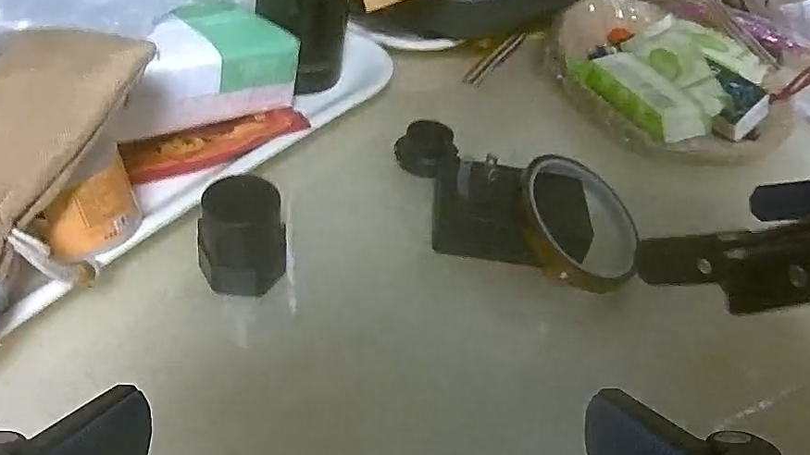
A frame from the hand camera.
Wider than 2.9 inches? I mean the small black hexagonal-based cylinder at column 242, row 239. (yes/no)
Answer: No.
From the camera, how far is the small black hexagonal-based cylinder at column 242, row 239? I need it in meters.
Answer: 0.317 meters.
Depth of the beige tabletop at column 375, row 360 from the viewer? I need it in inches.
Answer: 12.7 inches.
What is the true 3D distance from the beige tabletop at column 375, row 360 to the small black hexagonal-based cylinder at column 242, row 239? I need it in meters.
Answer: 0.084 meters.
